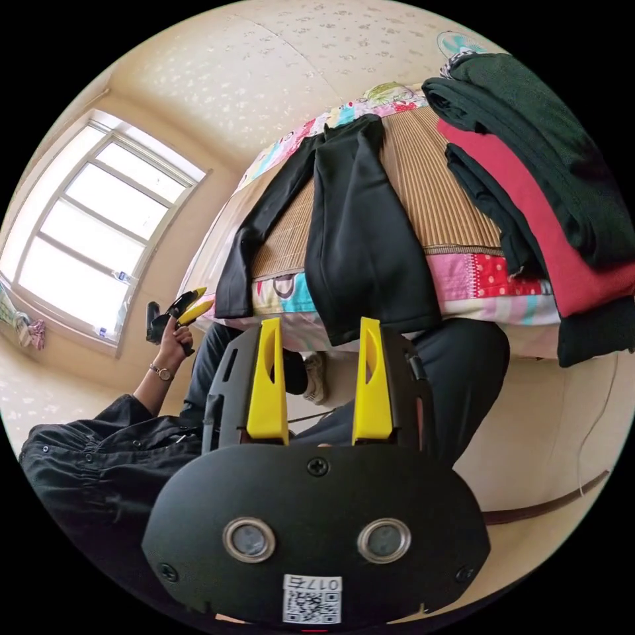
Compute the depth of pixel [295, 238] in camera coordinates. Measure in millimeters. The camera is 386mm from pixel [295, 238].
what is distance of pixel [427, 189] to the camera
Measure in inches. About 9.3in.
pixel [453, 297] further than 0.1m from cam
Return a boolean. True
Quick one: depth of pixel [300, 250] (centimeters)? 36.0cm from the camera.
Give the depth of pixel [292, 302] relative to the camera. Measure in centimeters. The camera is 34.7cm from pixel [292, 302].
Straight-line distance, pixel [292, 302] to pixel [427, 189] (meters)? Just about 0.328m.
